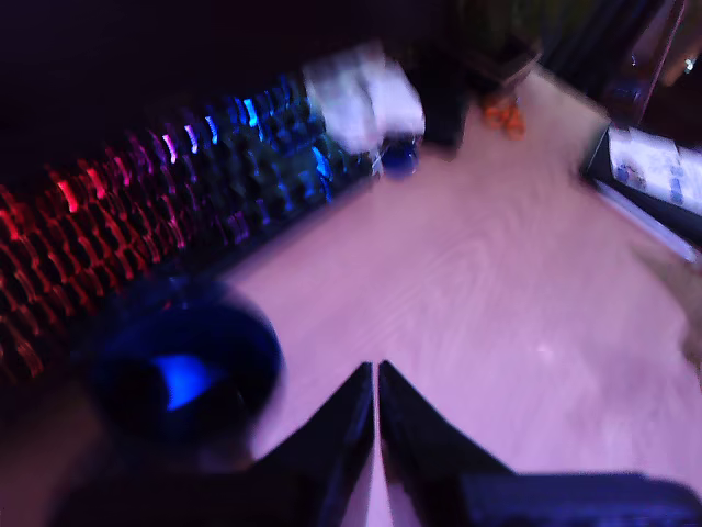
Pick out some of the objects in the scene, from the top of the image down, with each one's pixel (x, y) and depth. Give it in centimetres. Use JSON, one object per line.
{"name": "small orange object", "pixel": [497, 114], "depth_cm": 56.4}
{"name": "backlit black keyboard", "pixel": [195, 188], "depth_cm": 35.0}
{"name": "dark blue cup", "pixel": [171, 362], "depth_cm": 28.0}

